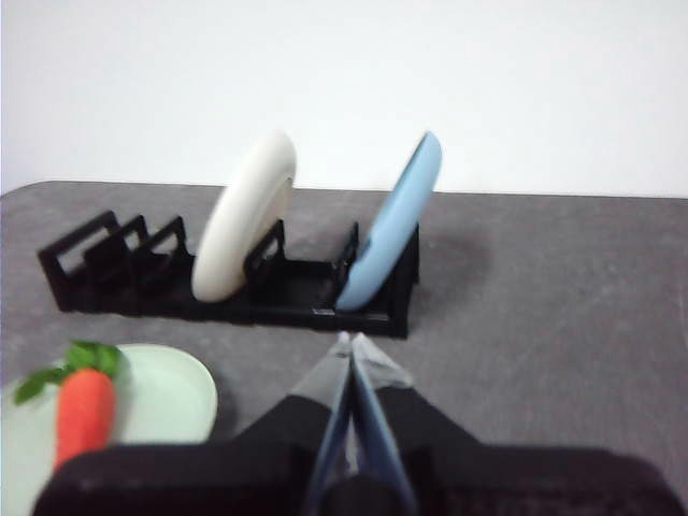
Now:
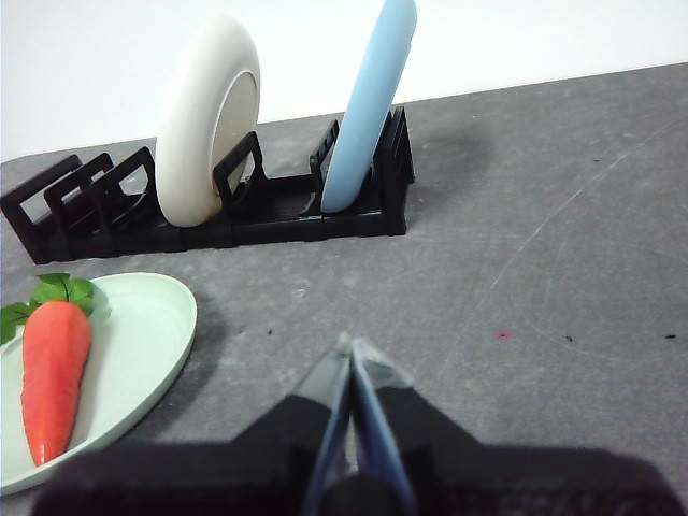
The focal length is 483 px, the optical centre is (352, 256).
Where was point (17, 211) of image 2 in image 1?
[53, 261]
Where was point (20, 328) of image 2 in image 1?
[50, 386]
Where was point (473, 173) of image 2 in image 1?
[472, 284]
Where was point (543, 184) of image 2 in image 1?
[533, 308]
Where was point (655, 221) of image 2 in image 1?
[625, 368]
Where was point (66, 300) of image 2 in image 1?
[96, 367]
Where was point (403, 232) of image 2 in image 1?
[405, 336]
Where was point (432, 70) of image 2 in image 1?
[445, 168]
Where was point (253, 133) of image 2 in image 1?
[280, 221]
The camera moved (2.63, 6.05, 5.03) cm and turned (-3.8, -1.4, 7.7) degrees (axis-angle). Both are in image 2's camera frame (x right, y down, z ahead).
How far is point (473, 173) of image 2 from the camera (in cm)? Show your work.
Match in image 1: (472, 284)
Lens distortion: small
Corrected for the turn = (472, 284) rotated by (3.8, 1.4, -7.7) degrees = (485, 235)
Parallax in y = 235 − 173 = 62 px
Pixels from centre = 235 − 256 = -21 px
Depth = (focal length × move down − pixels from centre × move ahead) / parallax = (483 × 6.05 − (-21) × 5.03) / 62 = (2922.15 − (-105.63)) / 62 = 3027.78 / 62 = 48.8 cm
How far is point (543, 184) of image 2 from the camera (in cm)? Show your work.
Match in image 1: (533, 308)
Lens distortion: small
Corrected for the turn = (533, 308) rotated by (3.8, 1.4, -7.7) degrees = (549, 251)
Parallax in y = 251 − 184 = 67 px
Pixels from centre = 251 − 256 = -5 px
Depth = (focal length × move down − pixels from centre × move ahead) / parallax = (483 × 6.05 − (-5) × 5.03) / 67 = (2922.15 − (-25.15)) / 67 = 2947.3 / 67 = 44.0 cm
